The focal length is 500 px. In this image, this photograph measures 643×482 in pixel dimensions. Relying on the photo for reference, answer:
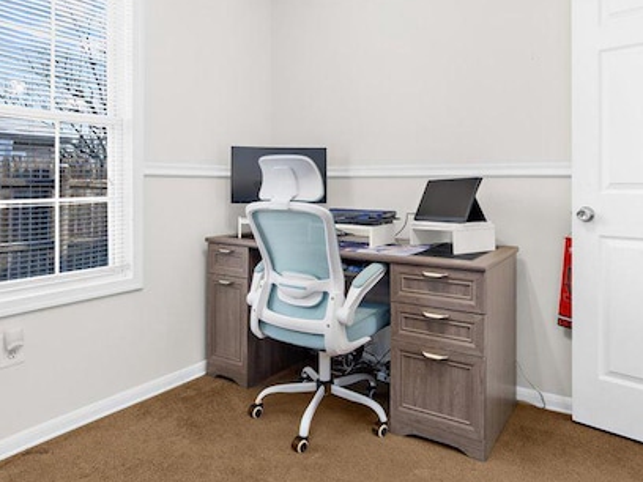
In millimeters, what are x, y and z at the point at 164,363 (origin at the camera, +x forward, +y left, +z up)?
(2926, 877, -677)

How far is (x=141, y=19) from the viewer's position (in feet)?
8.66

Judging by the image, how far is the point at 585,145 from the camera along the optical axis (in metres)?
2.30

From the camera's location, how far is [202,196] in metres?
3.09

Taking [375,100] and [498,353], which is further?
[375,100]

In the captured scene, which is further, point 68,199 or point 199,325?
point 199,325

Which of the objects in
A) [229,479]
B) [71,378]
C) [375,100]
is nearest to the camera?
[229,479]

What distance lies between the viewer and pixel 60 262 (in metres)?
2.50

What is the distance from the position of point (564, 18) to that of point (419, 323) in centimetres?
169

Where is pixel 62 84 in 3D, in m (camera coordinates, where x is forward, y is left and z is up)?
(2.43, 1.25, 0.76)

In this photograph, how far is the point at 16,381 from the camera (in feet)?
7.46

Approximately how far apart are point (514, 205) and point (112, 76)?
2.23 m

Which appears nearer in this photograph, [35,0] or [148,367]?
[35,0]

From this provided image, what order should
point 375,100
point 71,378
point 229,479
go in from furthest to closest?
point 375,100
point 71,378
point 229,479

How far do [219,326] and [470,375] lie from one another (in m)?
1.52

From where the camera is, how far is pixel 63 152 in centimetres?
247

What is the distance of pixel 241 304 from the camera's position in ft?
9.55

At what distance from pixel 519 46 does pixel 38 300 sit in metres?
2.66

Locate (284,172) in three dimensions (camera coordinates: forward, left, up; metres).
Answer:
(2.24, 0.16, 0.31)

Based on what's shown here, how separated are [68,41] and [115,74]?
27 centimetres

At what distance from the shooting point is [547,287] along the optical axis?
8.53 feet

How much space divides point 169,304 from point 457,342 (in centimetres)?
164

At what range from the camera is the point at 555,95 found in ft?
8.17
